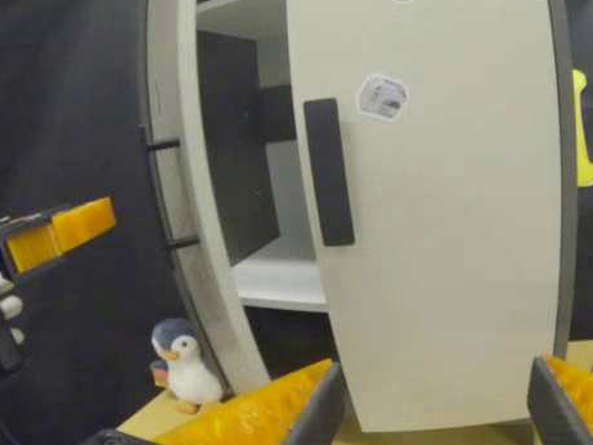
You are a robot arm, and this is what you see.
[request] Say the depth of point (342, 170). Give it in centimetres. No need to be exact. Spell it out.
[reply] Thirty-six centimetres
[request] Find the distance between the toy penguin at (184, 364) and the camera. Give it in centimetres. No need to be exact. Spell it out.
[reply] Seventy-four centimetres
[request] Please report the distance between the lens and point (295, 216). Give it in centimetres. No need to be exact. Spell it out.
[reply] Seventy-two centimetres
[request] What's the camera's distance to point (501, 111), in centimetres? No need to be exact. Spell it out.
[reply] Thirty-three centimetres
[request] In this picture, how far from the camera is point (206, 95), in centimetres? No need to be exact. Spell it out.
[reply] Fifty-nine centimetres
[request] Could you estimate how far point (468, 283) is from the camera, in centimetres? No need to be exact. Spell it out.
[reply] Thirty-nine centimetres
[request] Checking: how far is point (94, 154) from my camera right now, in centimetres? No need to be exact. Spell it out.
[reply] One hundred four centimetres
